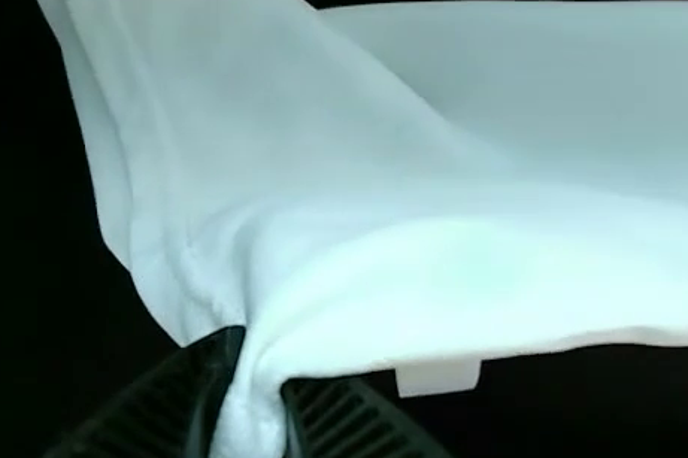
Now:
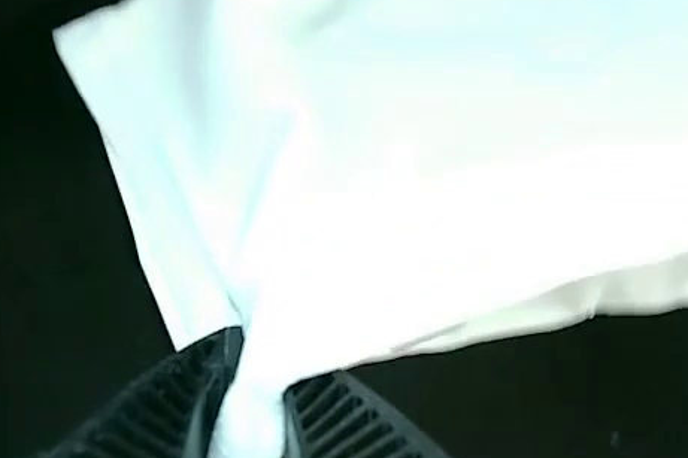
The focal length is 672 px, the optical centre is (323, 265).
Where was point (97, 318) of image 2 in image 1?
[12, 244]
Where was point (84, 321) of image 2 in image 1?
[0, 244]
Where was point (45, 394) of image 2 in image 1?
out of view
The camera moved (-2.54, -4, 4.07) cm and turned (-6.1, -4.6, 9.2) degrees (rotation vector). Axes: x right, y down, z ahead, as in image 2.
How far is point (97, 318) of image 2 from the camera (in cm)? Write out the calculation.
Match in image 1: (12, 244)
Lens distortion: small
Without the rotation = (12, 244) rotated by (6.1, 4.6, -9.2) degrees = (69, 219)
Shift in y = 219 - 318 = -99 px
Pixels from centre = 219 - 265 = -46 px
Depth = (focal length · move down - pixels from centre · move ahead) / shift = (672 · (-4) - (-46) · 4.07) / (-99) = (-2688 - (-187.22)) / (-99) = -2500.78 / (-99) = 25.3 cm
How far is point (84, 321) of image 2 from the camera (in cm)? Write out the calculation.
Match in image 1: (0, 244)
Lens distortion: small
Without the rotation = (0, 244) rotated by (6.1, 4.6, -9.2) degrees = (58, 221)
Shift in y = 221 - 321 = -100 px
Pixels from centre = 221 - 265 = -44 px
Depth = (focal length · move down - pixels from centre · move ahead) / shift = (672 · (-4) - (-44) · 4.07) / (-100) = (-2688 - (-179.08)) / (-100) = -2508.92 / (-100) = 25.1 cm
